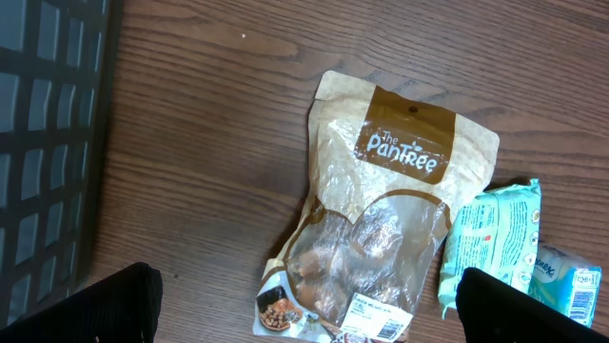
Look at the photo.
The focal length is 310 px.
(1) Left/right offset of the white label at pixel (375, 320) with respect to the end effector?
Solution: Right: 5.7 cm
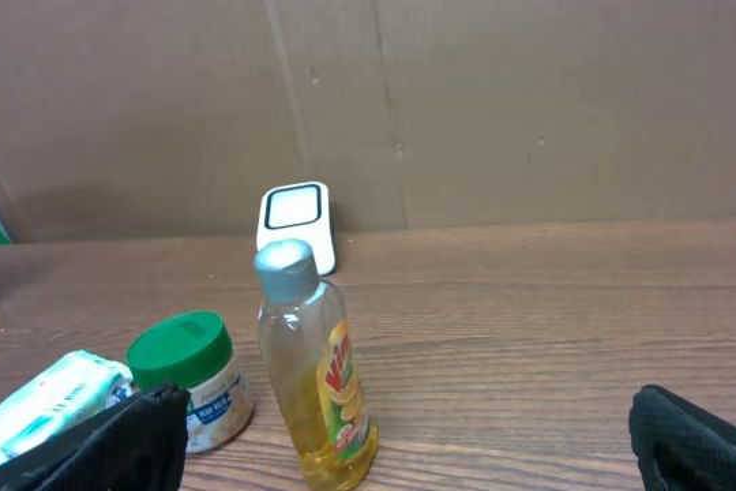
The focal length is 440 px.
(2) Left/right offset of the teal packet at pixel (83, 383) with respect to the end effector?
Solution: Left: 24.3 cm
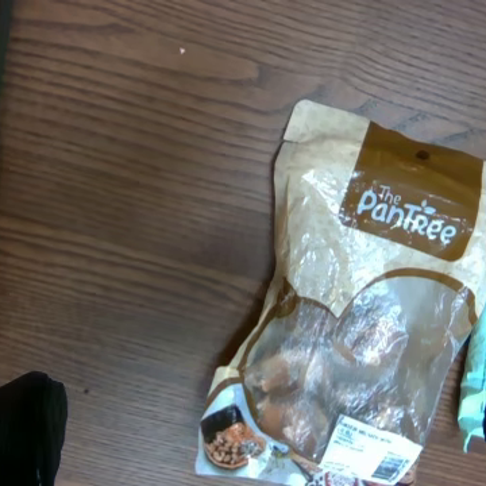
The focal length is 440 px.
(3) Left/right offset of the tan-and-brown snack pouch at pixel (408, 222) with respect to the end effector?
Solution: Right: 7.4 cm
